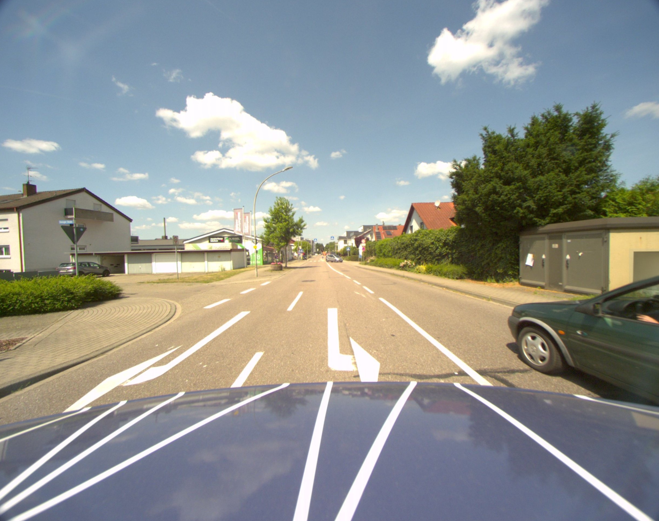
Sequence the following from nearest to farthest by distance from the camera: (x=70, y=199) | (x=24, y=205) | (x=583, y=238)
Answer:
1. (x=583, y=238)
2. (x=24, y=205)
3. (x=70, y=199)

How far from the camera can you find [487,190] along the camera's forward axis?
9058mm

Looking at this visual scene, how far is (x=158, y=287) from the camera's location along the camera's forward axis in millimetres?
15207

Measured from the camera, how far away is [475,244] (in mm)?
11852

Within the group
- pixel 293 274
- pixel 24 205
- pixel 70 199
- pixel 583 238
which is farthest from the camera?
pixel 70 199

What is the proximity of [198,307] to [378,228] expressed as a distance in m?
55.2

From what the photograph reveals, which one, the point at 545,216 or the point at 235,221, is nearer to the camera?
the point at 545,216

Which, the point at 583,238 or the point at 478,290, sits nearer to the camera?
the point at 583,238

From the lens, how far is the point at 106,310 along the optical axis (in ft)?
27.7

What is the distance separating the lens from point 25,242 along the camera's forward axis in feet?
85.1

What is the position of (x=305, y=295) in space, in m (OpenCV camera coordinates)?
(-0.97, 1.44, 10.08)

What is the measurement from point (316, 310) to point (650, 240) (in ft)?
30.4

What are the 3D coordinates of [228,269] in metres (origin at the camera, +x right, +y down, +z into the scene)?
(-10.94, 0.93, 26.85)

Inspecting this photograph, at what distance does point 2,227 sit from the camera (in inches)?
1053

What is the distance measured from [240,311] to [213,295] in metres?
4.45

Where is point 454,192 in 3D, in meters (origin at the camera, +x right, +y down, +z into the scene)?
(6.04, -3.27, 11.85)

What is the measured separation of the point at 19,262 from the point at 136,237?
41.9 ft

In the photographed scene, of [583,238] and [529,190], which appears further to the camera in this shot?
[529,190]

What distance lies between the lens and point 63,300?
782 cm

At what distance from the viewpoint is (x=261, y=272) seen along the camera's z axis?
2226 cm

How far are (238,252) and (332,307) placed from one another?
2363 centimetres

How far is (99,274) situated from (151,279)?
25.1ft

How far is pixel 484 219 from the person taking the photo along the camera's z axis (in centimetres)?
961
